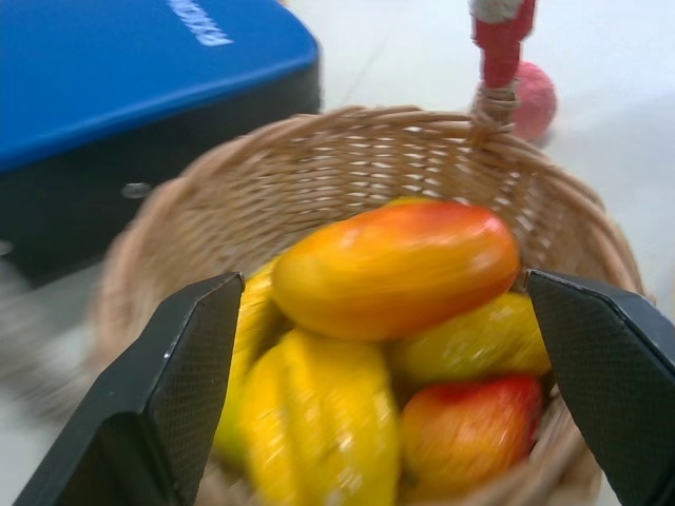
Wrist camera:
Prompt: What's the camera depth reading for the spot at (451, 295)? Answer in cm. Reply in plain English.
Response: I'd say 15.0 centimeters.

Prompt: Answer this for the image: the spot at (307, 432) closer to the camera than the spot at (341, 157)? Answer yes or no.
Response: Yes.

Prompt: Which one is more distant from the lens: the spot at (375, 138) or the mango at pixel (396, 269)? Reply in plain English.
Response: Looks like the spot at (375, 138).

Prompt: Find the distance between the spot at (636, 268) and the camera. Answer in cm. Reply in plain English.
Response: Approximately 14.4 centimeters.

